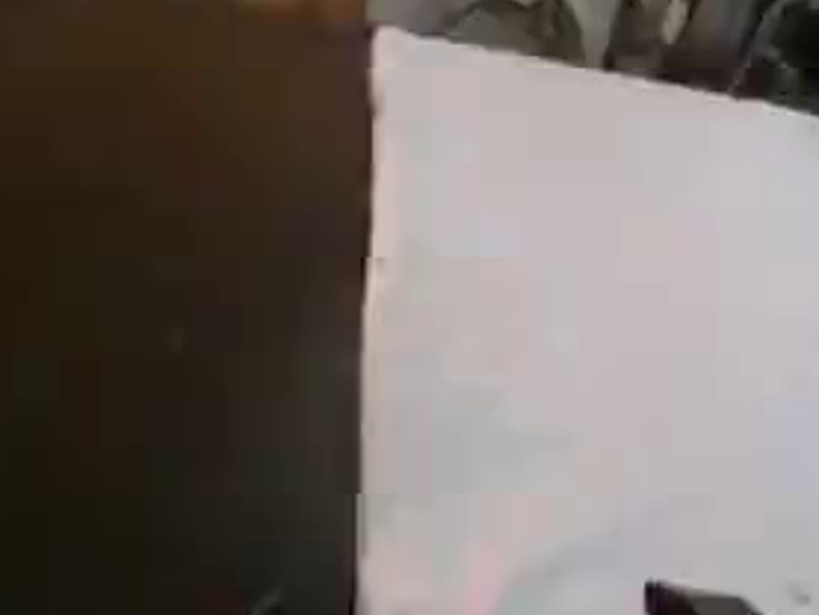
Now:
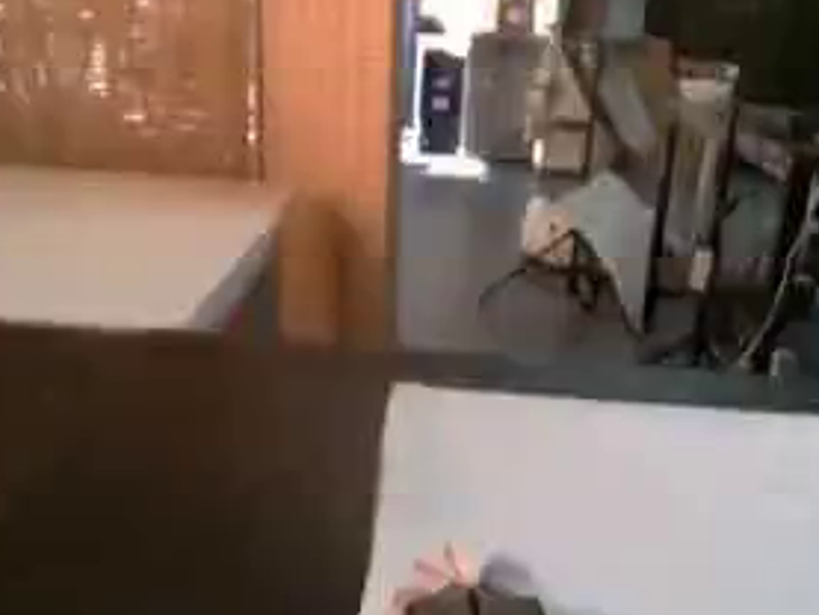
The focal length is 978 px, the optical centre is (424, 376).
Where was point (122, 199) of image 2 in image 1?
out of view
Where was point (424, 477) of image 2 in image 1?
[403, 152]
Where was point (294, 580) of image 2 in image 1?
[268, 232]
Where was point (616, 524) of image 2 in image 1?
[597, 219]
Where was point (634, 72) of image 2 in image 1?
out of view
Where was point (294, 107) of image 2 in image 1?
out of view
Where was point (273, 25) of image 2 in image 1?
out of view
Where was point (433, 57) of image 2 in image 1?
out of view
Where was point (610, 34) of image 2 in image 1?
out of view
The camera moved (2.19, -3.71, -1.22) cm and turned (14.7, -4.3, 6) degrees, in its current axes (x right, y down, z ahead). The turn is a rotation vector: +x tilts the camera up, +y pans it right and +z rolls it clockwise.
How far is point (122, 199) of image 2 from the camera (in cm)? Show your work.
In image 1: out of view, so can't triangulate
Depth by eye ≈ 110.9 cm
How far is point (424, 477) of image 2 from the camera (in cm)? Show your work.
In image 1: (403, 152)
Lens distortion: small
Corrected for the turn = (403, 152) rotated by (-14.7, 4.3, -6) degrees = (467, 406)
Disparity in y = 406 − 477 = -71 px
Pixels from centre = 406 − 376 = 30 px
Depth = (focal length × move down − pixels from centre × move ahead) / disparity = (978 × (-3.71) − 30 × (-1.22)) / (-71) = (-3628.38 − (-36.6)) / (-71) = -3591.78 / (-71) = 50.6 cm
